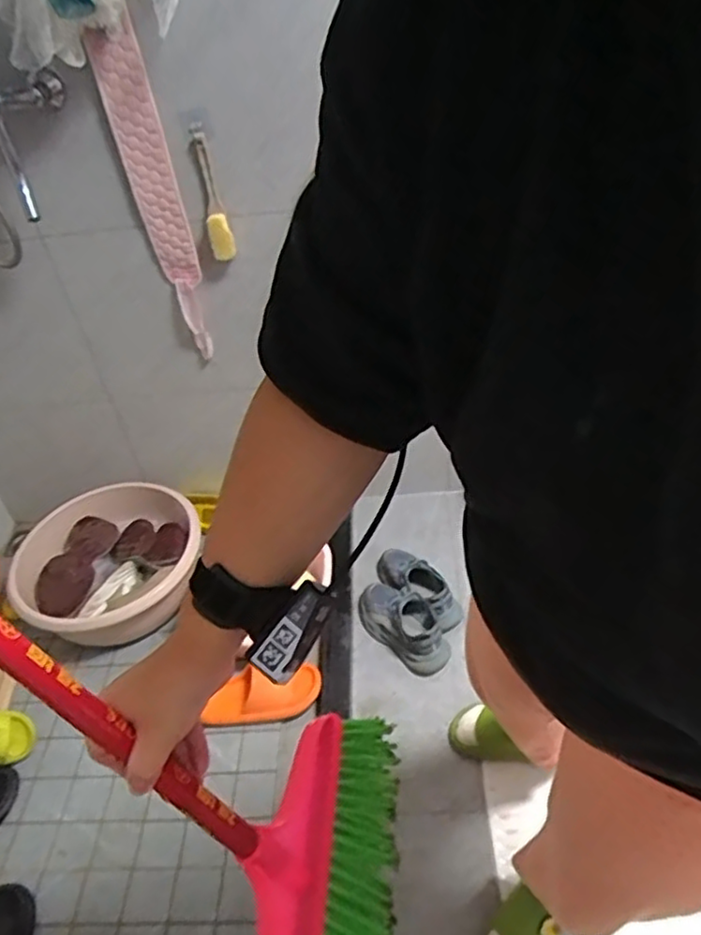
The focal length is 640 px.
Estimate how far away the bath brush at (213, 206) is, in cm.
109.9
